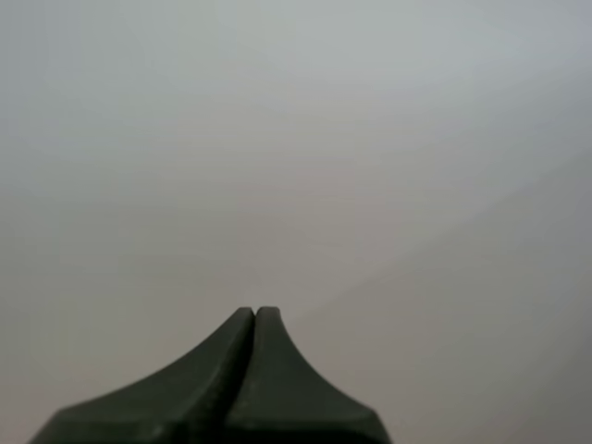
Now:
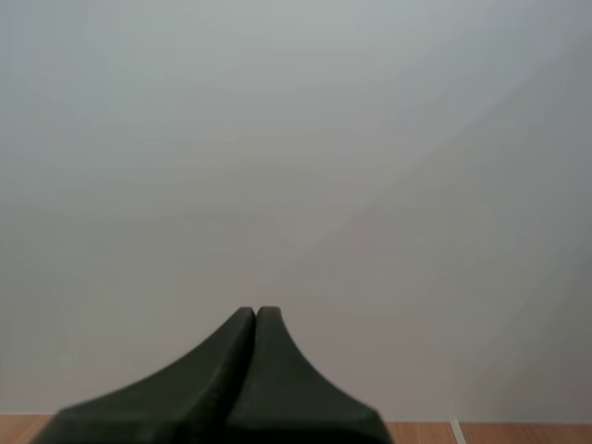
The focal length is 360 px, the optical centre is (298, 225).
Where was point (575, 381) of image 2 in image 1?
out of view
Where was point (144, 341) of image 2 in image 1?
[113, 388]
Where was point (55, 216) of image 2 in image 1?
[36, 253]
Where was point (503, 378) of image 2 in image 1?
out of view
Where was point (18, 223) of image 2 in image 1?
out of view
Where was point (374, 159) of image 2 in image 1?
[370, 237]
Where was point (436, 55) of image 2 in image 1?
[443, 145]
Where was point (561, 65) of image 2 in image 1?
[564, 169]
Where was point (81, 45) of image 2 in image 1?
[86, 90]
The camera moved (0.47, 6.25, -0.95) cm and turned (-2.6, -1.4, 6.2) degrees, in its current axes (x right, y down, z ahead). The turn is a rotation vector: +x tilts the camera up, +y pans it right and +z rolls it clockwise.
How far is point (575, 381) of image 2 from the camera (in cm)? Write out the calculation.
In image 1: out of view, so can't triangulate
Depth by eye: about 50.3 cm
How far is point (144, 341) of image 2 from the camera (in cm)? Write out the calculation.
In image 1: (113, 388)
Lens distortion: small
Corrected for the turn = (113, 388) rotated by (2.6, 1.4, -6.2) degrees = (145, 385)
Shift in y = 385 - 341 = 44 px
Pixels from centre = 385 - 225 = 160 px
Depth = (focal length * move down - pixels from centre * move ahead) / shift = (360 * 6.25 - 160 * (-0.95)) / 44 = (2250 - (-152)) / 44 = 2402 / 44 = 54.6 cm
